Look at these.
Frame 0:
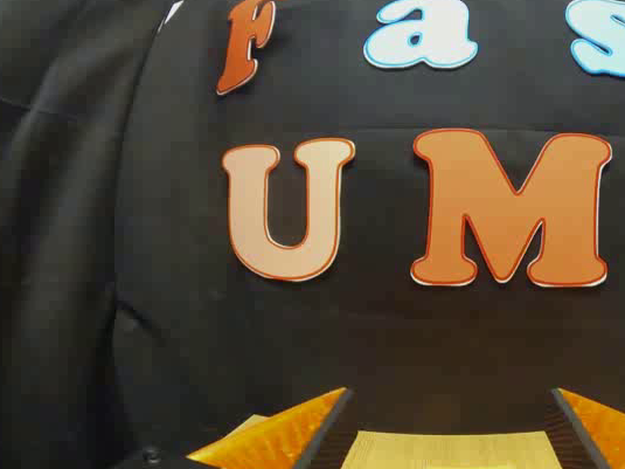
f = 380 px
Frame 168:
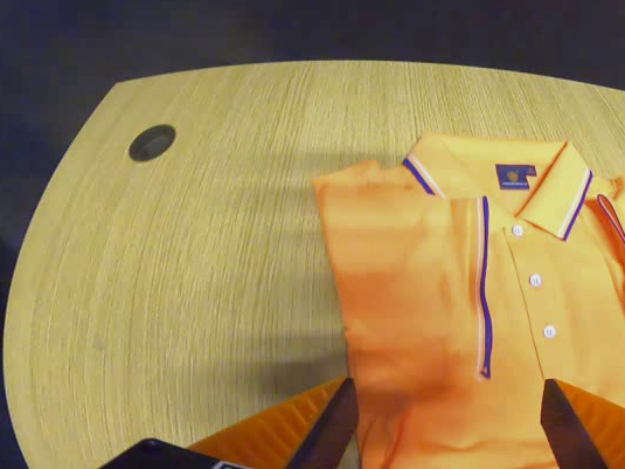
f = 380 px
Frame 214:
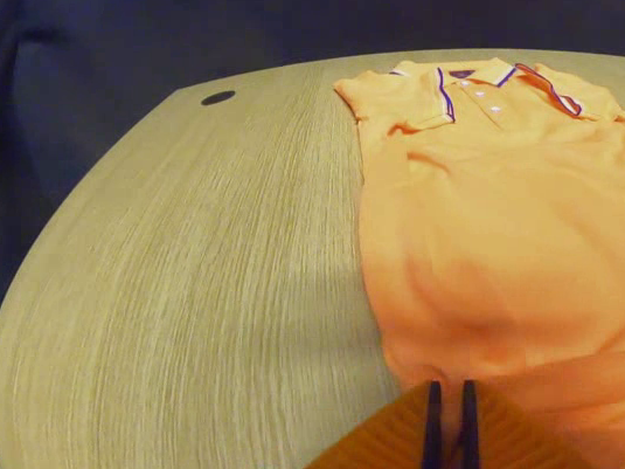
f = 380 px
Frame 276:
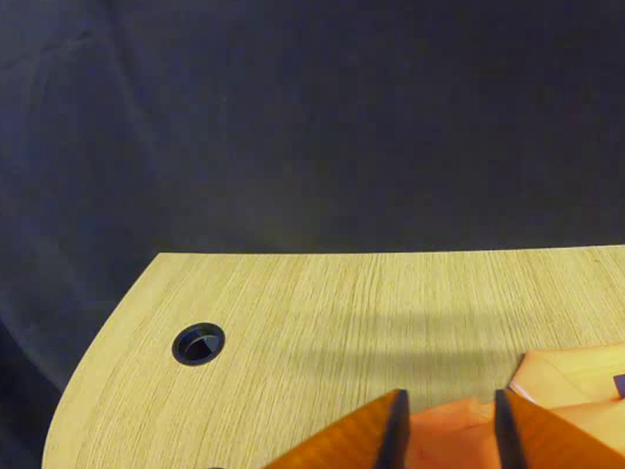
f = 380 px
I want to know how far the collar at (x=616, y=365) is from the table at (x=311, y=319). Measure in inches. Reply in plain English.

Straight-line distance, the collar at (x=616, y=365) to the table at (x=311, y=319): 10.0 inches.

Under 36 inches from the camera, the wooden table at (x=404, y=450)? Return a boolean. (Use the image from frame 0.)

true

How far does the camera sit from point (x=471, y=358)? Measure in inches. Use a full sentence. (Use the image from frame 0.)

The depth at point (x=471, y=358) is 26.3 inches.

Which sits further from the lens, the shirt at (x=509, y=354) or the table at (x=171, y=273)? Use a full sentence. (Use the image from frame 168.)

For the table at (x=171, y=273) versus the shirt at (x=509, y=354), the deeper object is the table.

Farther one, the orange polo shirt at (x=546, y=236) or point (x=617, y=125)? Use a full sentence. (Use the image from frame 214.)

Between the orange polo shirt at (x=546, y=236) and point (x=617, y=125), the greater distance from the camera belongs to point (x=617, y=125).

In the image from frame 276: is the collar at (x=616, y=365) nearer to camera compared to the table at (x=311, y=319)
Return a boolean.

true

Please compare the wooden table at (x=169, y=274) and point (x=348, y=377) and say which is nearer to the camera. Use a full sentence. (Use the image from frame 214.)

Of the wooden table at (x=169, y=274) and point (x=348, y=377), the one in front from the camera's view is point (x=348, y=377).

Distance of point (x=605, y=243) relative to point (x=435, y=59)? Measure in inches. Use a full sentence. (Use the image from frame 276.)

Point (x=435, y=59) and point (x=605, y=243) are 11.0 inches apart.

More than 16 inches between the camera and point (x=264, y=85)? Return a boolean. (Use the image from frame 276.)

false

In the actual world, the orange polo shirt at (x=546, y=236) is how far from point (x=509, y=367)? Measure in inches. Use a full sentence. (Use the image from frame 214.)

In the real scene, the orange polo shirt at (x=546, y=236) and point (x=509, y=367) are separated by 3.8 inches, point to point.

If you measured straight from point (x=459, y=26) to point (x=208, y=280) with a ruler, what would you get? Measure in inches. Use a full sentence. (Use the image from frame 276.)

The estimated distance from point (x=208, y=280) to point (x=459, y=26) is 14.6 inches.

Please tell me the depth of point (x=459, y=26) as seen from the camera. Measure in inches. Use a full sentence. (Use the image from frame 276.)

From the lens, point (x=459, y=26) is about 8.3 inches away.

